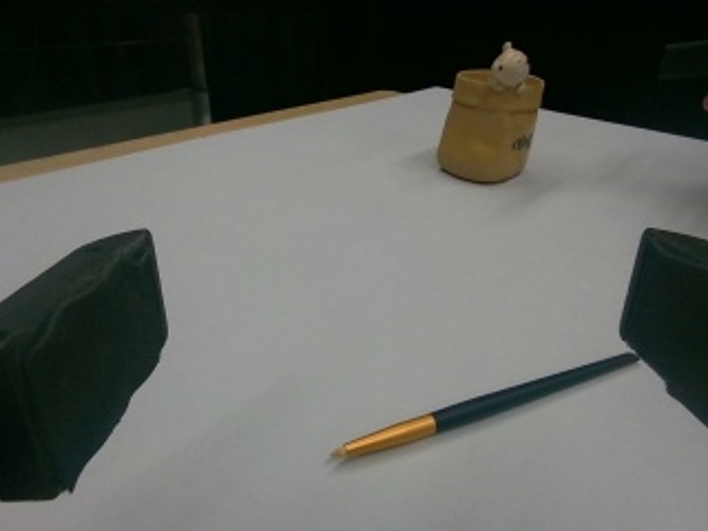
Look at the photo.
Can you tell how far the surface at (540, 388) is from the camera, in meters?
Around 0.198 m
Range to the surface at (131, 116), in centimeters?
Around 164.6 cm
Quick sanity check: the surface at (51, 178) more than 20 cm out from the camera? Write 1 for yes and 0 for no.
1
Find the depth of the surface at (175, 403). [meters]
Around 0.190 m
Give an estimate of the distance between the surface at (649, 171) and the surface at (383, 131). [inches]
Around 10.5 in
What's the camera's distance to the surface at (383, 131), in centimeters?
Around 53.0 cm
